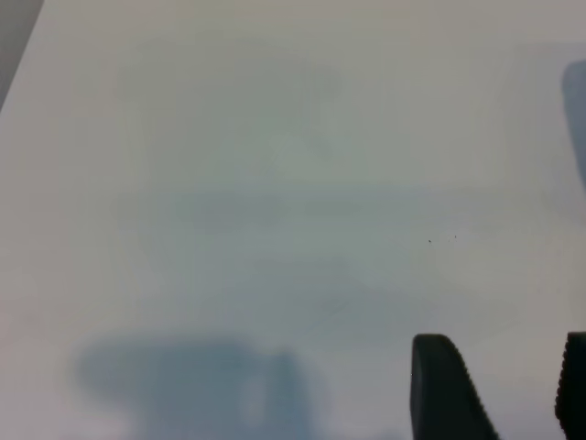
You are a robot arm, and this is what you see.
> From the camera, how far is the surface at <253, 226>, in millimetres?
I'd say 362 millimetres.
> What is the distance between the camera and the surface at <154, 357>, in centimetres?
Its depth is about 31.2 centimetres.
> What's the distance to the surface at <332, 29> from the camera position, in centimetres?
That's 48.2 centimetres.
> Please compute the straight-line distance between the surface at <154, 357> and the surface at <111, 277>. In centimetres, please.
They're about 6.9 centimetres apart.
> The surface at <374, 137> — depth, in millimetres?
Roughly 408 millimetres.
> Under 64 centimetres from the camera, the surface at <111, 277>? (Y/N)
Y
